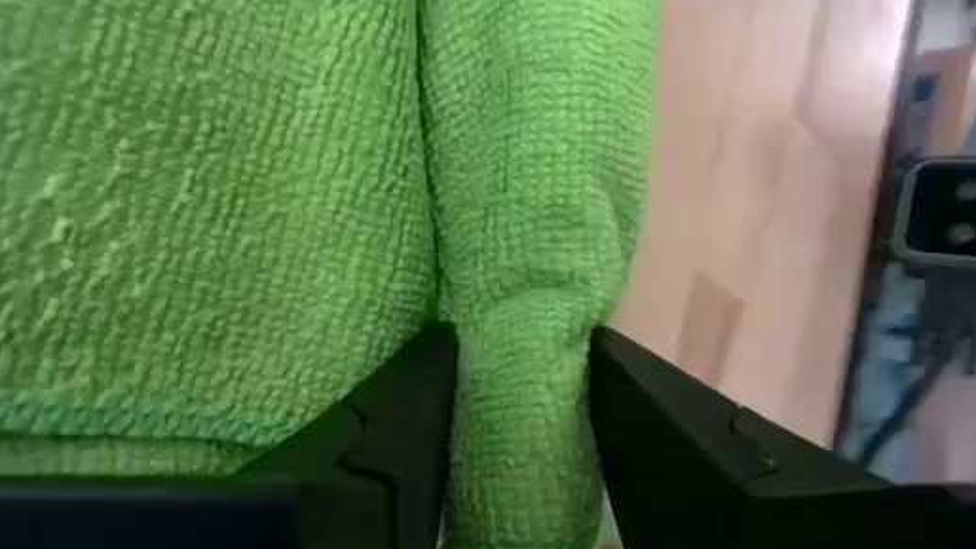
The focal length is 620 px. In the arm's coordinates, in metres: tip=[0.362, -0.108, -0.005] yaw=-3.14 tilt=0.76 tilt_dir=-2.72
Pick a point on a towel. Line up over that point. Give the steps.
Towel: pixel (255, 124)
Going straight down, the gripper lands at: (479, 344)
Offset right in the picture ≈ -0.044 m
Offset up in the picture ≈ 0.039 m
Picture right, in the arm's axes = (cos(yaw), sin(yaw)) = (cos(-3.14), sin(-3.14)) = (-1.000, -0.002)
Picture up, in the arm's axes = (-sin(yaw), cos(yaw)) = (0.002, -1.000)
Move = offset right × picture right + offset up × picture up = -0.044 × (-1.000, -0.002) + 0.039 × (0.002, -1.000) = (0.044, -0.039) m
Target = tip + move = (0.362, -0.108) + (0.044, -0.039) = (0.406, -0.147) m
Distance to move = √(0.044² + (-0.039)²) = 0.059 m
Lined up before moving (within 0.02 m)? 0.059 ≥ 0.02, so no
